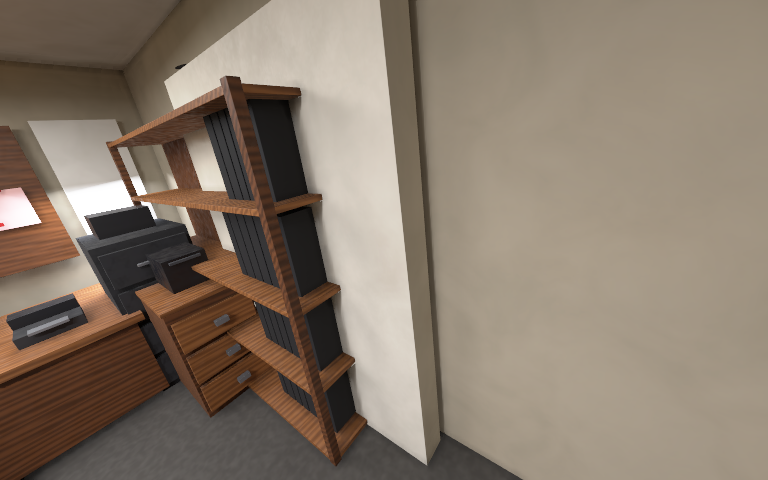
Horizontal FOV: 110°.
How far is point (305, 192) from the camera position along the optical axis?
133.8 cm

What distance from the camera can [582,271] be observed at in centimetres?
93.9

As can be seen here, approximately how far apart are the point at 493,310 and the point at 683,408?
64.0 centimetres

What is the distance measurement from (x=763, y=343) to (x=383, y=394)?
57.97 inches

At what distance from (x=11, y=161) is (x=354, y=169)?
340.7cm

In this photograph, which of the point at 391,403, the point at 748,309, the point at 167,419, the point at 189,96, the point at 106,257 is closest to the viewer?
the point at 748,309

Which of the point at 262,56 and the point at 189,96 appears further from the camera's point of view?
the point at 189,96

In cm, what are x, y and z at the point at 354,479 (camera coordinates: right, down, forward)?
(-16.8, 136.5, 154.6)

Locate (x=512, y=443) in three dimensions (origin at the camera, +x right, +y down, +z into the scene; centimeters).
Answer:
(66.6, 105.5, 140.6)

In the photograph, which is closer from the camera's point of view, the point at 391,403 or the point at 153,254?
the point at 391,403

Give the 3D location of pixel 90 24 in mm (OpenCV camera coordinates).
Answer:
(-2128, -1562, 1967)

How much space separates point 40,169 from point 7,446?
2.328 m

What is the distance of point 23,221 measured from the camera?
2.444 m

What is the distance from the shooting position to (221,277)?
1.758 metres

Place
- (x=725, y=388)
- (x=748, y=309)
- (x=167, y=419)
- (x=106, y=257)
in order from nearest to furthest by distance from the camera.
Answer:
(x=748, y=309) < (x=725, y=388) < (x=106, y=257) < (x=167, y=419)

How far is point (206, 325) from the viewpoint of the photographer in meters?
1.903

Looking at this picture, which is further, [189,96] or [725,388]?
[189,96]

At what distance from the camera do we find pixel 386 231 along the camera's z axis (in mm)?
1126

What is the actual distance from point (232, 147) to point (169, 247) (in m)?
1.460

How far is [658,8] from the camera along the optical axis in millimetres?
648

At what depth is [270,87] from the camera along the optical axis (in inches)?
40.92

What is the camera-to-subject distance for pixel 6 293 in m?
2.495

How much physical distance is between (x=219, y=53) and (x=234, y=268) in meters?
1.266
